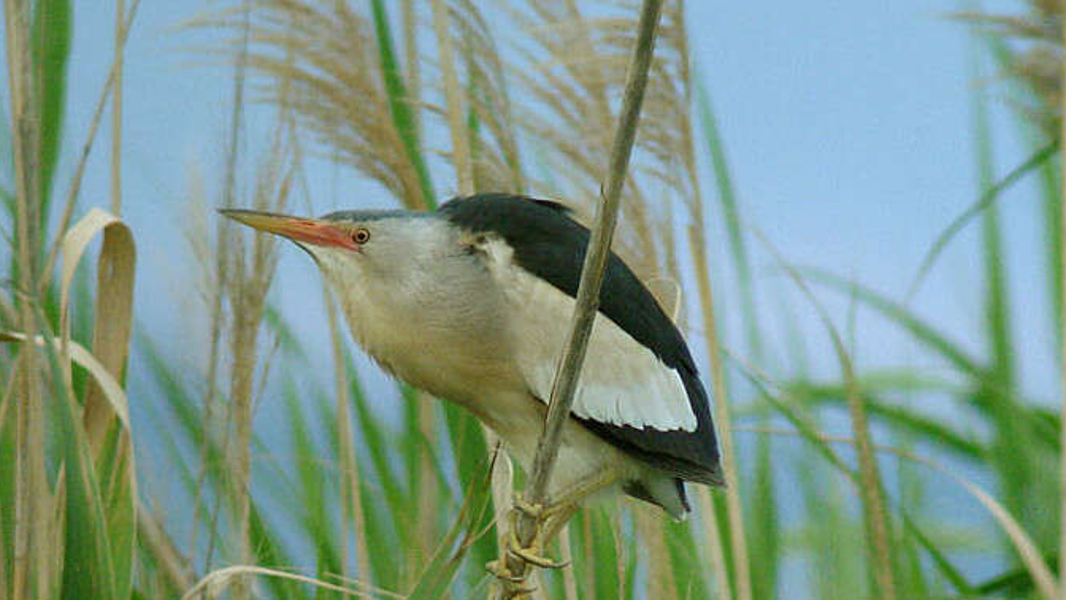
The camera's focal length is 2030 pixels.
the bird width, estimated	10.6 cm
